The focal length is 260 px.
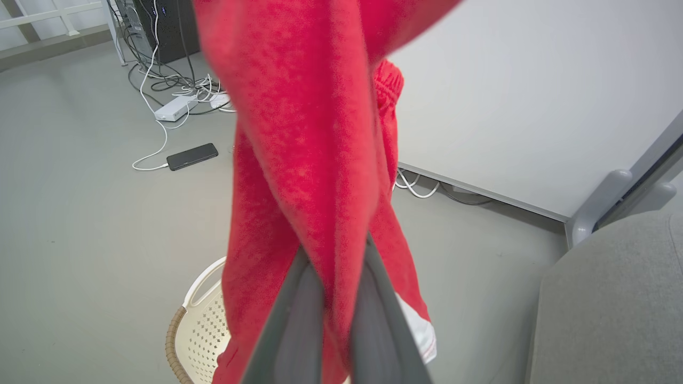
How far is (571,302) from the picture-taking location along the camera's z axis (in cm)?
33.9

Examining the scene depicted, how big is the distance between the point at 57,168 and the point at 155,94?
0.557 meters

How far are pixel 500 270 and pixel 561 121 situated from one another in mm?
347

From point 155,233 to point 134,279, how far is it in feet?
0.424

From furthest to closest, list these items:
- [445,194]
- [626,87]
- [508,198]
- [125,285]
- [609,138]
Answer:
[445,194] > [508,198] > [125,285] > [609,138] > [626,87]

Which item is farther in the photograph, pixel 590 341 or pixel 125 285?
pixel 125 285

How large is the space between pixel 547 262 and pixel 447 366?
37.4 cm

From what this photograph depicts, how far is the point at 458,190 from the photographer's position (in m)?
0.786

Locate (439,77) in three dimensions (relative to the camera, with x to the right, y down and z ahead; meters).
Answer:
(0.224, -0.249, 0.575)

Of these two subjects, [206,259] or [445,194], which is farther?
[445,194]

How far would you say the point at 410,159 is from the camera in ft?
2.446

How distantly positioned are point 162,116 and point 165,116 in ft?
0.047

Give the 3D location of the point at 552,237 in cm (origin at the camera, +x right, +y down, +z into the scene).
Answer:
(56.0, 12.7, 66.7)

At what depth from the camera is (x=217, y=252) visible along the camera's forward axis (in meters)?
0.630

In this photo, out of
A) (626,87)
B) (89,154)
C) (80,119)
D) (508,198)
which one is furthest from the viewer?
(80,119)

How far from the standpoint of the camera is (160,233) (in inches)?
26.36

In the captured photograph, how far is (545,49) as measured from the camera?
1.489ft

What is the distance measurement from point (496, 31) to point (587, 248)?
407 mm

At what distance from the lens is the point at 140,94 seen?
4.110 ft

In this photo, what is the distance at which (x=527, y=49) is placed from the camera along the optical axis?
46.7cm

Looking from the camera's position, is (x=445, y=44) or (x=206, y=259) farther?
(x=206, y=259)

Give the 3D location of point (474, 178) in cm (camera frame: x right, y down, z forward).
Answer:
(35.6, -2.9, 68.1)

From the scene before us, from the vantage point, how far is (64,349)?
1.543 feet
